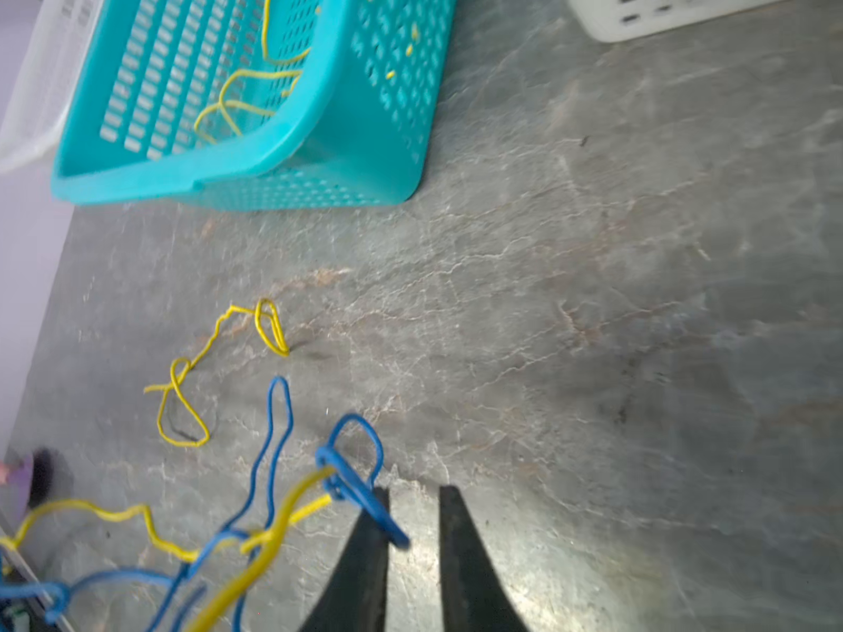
(1) Which side of centre would the white basket at (609,22) appear on in a copy of this photo wrongly mirrored left-to-right twice, left or right?
Solution: right
(2) Where would the white basket at (609,22) land, bottom or top, once the image is given a quarter-turn clockwise?
Solution: bottom
